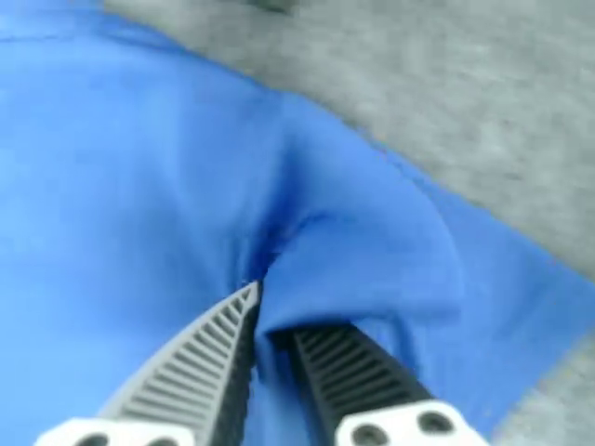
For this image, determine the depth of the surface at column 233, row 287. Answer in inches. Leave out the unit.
5.7
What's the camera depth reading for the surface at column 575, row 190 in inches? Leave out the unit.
5.4
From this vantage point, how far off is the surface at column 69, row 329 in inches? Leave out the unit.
6.0
